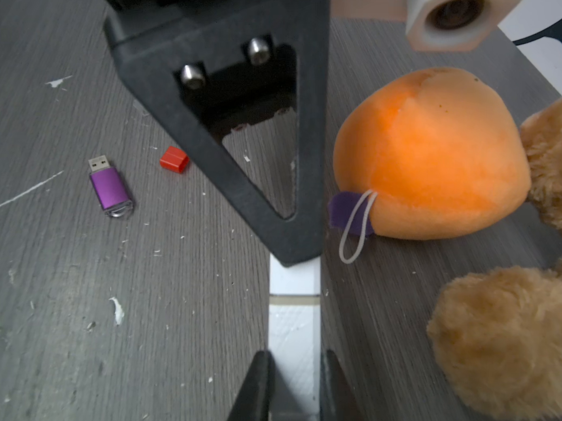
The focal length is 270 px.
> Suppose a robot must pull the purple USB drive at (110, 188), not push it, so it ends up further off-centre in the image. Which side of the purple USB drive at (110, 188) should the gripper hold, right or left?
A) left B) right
A
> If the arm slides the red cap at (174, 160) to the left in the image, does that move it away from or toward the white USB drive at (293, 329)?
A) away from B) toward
A
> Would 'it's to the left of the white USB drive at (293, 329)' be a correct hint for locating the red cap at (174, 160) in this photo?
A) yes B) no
A
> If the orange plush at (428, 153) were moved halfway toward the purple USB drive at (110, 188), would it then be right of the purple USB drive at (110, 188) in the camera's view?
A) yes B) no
A
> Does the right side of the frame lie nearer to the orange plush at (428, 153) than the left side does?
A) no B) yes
B
